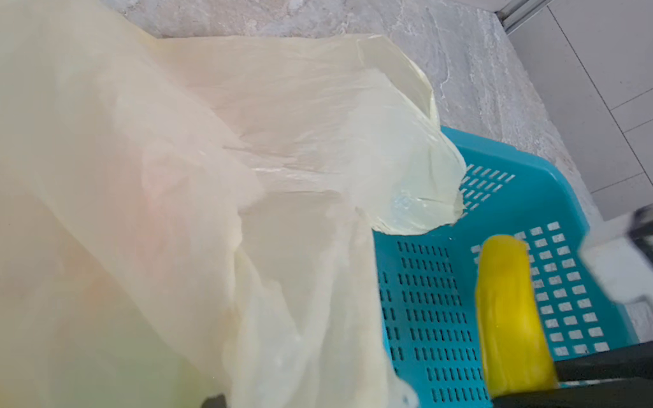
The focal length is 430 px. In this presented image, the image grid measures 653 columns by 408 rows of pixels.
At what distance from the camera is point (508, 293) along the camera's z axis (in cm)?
32.6

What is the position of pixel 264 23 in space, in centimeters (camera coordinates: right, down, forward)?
(-6.8, -18.2, 44.7)

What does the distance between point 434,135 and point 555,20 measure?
2.264ft

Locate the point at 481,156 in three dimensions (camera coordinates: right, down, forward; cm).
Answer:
(13.3, -4.1, 43.1)

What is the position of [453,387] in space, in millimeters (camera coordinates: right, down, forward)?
(104, 150, 428)

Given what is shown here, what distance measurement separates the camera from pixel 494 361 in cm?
32.5

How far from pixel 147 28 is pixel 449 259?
371 millimetres

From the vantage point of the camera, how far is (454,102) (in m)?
0.605

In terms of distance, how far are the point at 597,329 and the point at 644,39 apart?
52.3 centimetres

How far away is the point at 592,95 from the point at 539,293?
475 millimetres

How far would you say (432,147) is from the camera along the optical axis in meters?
0.298

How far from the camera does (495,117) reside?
650mm

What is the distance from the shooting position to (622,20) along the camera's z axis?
2.578 ft

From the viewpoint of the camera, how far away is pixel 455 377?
433 mm

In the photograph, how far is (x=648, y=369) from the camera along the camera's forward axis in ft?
0.908

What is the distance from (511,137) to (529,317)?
15.18 inches

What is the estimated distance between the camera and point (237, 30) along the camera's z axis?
420 millimetres
